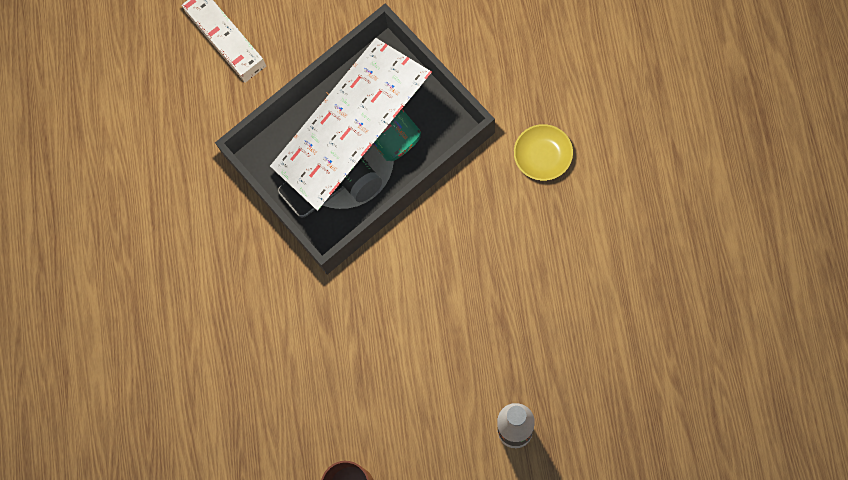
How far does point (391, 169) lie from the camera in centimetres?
226.6

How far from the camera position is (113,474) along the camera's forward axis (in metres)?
2.179

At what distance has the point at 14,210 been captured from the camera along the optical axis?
2.311 m

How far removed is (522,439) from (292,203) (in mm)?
595

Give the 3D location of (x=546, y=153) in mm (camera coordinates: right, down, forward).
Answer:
(221, -156, 2272)

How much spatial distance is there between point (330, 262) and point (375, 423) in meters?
0.290

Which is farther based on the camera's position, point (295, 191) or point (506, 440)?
point (295, 191)

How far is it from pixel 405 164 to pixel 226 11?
0.462 metres

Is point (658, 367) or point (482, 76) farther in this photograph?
point (482, 76)

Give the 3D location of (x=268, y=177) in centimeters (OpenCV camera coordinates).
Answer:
(-28.4, -11.4, 229.4)

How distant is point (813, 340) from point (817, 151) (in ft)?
1.124

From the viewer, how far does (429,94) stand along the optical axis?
231.5 centimetres

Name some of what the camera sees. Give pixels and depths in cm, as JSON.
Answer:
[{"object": "bowl", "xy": [543, 152], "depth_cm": 227.2}, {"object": "box", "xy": [225, 37], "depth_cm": 232.9}]

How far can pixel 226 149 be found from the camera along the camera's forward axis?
2236 millimetres

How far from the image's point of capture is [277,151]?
230.5 cm

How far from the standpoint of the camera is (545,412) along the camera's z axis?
85.06 inches

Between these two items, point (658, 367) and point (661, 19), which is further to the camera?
point (661, 19)

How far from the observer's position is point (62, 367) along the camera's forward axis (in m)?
2.232
